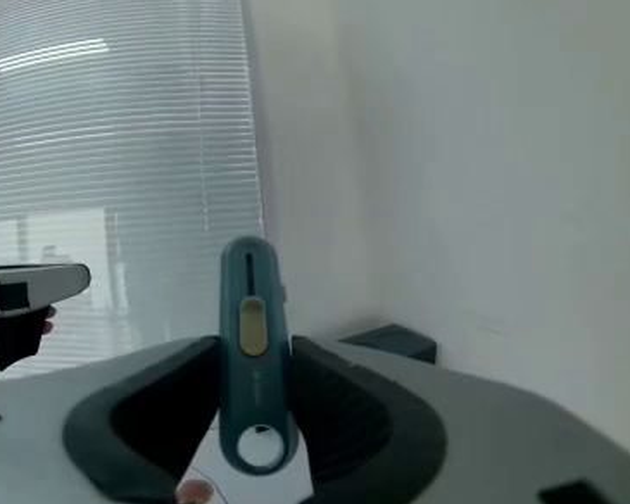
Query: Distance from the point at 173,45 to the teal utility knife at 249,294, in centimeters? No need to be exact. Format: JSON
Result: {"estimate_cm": 84}
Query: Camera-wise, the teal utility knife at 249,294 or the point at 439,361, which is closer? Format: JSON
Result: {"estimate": "teal utility knife at 249,294"}
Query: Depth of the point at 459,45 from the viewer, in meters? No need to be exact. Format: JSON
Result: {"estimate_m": 0.36}
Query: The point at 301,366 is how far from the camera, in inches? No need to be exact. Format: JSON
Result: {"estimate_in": 4}
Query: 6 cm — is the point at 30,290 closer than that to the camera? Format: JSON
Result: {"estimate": false}
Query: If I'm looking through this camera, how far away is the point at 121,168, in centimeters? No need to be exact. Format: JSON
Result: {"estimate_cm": 53}
